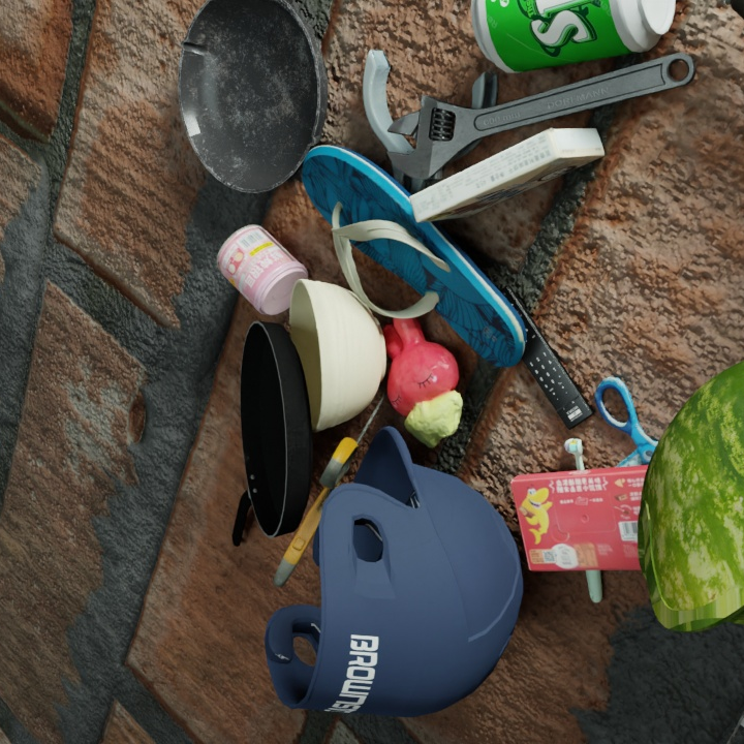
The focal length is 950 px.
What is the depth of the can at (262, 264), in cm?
100.0
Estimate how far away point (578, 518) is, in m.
0.829
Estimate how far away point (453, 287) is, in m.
0.844
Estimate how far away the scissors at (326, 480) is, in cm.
90.5
